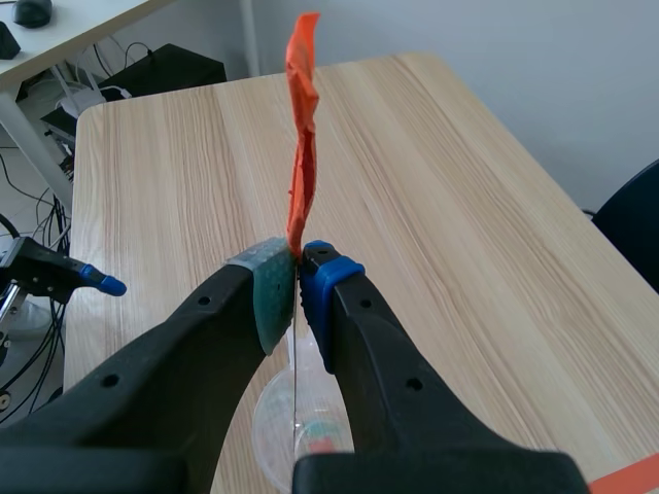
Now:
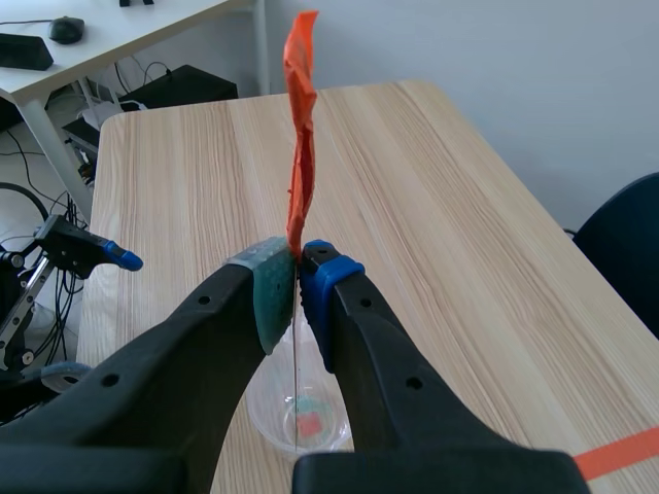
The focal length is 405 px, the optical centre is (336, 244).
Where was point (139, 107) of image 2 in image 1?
[121, 93]
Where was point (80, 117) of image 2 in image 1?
[59, 107]
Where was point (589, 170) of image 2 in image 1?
[603, 141]
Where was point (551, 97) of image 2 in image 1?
[562, 64]
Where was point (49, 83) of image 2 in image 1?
[19, 73]
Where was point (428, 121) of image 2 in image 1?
[433, 98]
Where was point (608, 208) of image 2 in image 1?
[631, 187]
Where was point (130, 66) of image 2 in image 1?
[109, 47]
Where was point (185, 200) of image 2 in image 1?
[174, 199]
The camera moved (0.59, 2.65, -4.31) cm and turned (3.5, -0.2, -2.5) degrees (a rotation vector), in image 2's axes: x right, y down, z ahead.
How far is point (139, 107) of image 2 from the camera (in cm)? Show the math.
Match in image 1: (121, 93)
Lens distortion: small
With the camera's turn undone = (121, 93) rotated by (-3.5, 0.2, 2.5) degrees = (133, 112)
Parallax in x = 133 − 139 = -6 px, too small to triangulate
Depth ≈ 107.6 cm
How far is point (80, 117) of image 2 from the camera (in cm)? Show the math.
Match in image 1: (59, 107)
Lens distortion: small
With the camera's turn undone = (59, 107) rotated by (-3.5, 0.2, 2.5) degrees = (72, 123)
Parallax in x = 72 − 80 = -8 px, too small to triangulate
Depth ≈ 105.2 cm
